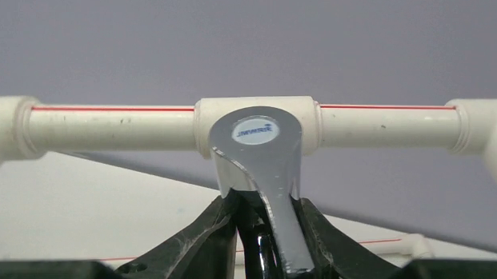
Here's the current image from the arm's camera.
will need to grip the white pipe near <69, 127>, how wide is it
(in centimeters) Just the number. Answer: 2.4
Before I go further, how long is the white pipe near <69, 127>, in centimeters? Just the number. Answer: 8.3
